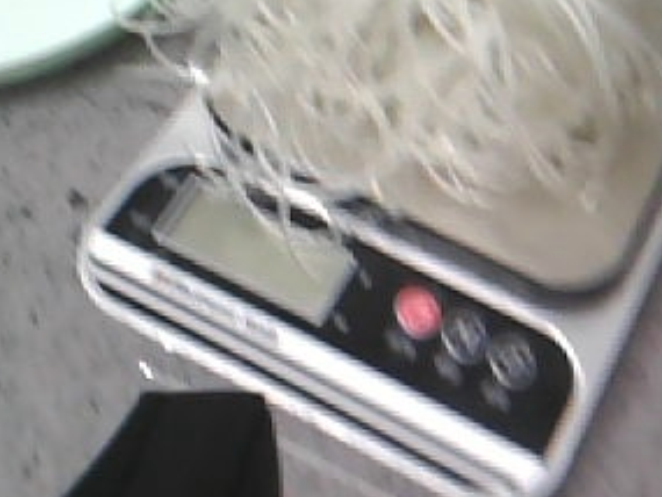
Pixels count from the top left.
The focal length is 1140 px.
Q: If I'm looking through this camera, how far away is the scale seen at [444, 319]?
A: I'd say 319 mm.
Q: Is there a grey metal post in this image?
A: no
